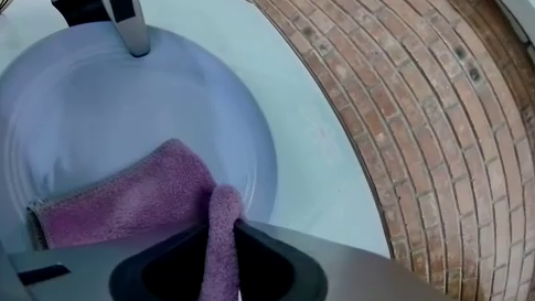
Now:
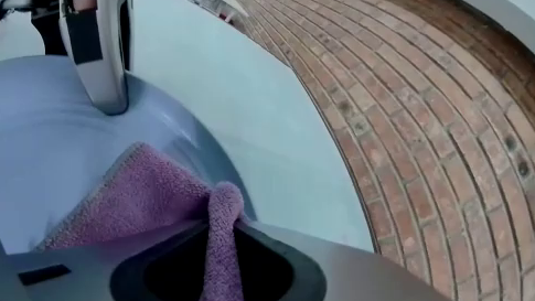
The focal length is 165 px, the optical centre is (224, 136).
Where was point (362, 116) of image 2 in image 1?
[324, 38]
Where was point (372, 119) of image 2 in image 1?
[333, 39]
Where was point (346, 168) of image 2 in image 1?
[317, 84]
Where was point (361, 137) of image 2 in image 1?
[325, 56]
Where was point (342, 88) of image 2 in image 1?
[303, 16]
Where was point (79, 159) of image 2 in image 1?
[134, 87]
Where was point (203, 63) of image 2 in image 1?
[180, 13]
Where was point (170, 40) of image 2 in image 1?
[146, 0]
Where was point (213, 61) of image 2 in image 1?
[186, 10]
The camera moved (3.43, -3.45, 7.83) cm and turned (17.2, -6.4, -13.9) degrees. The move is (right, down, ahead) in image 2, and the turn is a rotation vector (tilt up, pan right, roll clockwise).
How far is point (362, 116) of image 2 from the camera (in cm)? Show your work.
Match in image 1: (324, 38)
Lens distortion: too large to triangulate
Depth by eye ≈ 44.5 cm
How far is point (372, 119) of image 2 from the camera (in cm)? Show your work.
Match in image 1: (333, 39)
Lens distortion: too large to triangulate
Depth by eye ≈ 41.4 cm
